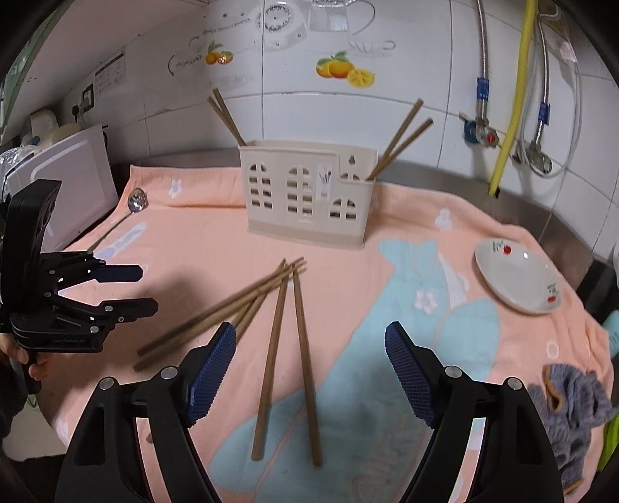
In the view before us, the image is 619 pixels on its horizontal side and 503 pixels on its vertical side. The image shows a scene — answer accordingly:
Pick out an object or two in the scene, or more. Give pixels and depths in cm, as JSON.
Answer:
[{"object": "holder", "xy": [310, 194], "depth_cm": 31.3}]

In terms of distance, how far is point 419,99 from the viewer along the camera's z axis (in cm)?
29.4

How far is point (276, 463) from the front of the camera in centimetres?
13.3

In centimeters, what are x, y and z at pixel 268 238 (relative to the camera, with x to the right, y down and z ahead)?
(-6.3, -3.9, 37.1)

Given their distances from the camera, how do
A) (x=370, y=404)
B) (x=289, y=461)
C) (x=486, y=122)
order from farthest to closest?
(x=486, y=122) → (x=370, y=404) → (x=289, y=461)

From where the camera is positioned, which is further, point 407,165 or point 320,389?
point 407,165

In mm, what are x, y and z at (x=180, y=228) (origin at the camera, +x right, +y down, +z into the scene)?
(-237, -64, 394)

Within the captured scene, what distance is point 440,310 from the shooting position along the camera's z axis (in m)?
0.259

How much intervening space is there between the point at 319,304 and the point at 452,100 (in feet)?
1.306

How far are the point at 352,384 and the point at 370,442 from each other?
0.058m

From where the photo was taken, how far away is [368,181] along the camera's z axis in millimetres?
289

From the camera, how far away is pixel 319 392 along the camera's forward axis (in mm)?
185

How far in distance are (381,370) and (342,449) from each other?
0.278 feet

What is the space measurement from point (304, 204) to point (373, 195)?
143mm

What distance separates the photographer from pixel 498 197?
0.331 meters

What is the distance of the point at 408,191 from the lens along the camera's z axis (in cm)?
37.4

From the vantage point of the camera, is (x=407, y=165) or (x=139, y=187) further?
(x=139, y=187)

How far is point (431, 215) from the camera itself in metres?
0.385
